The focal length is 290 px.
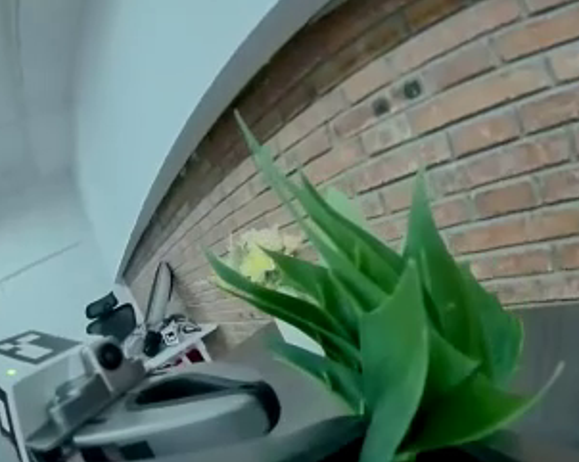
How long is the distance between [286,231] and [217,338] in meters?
1.141

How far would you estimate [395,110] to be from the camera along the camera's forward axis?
0.507 metres

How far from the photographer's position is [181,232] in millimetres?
1559

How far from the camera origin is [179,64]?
2.578 feet

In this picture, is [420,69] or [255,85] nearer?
[420,69]

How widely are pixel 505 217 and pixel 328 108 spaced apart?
431mm

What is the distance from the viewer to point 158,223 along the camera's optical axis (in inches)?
71.70

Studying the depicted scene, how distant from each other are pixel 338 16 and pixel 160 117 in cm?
66.3

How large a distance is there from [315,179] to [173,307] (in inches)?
80.39

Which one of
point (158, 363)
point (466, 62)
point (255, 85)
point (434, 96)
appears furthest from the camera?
point (158, 363)

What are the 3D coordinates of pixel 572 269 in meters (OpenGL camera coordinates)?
(0.449, -0.048, -0.317)

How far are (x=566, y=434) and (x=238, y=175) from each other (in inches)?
39.18

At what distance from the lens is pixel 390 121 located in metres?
0.523

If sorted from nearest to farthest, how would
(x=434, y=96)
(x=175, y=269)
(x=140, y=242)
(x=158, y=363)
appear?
(x=434, y=96)
(x=158, y=363)
(x=175, y=269)
(x=140, y=242)

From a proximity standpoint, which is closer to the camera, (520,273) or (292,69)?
(520,273)

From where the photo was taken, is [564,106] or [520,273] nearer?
[564,106]

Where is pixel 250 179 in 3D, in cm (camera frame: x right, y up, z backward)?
(-12.1, 15.6, -92.9)

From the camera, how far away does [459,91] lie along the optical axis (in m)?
0.406

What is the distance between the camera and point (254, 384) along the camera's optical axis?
0.459 ft

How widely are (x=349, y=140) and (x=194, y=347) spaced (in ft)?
4.771

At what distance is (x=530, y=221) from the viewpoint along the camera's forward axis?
0.362 metres

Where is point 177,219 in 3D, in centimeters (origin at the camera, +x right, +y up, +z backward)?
(-56.3, 6.4, -153.2)

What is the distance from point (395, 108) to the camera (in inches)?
19.91
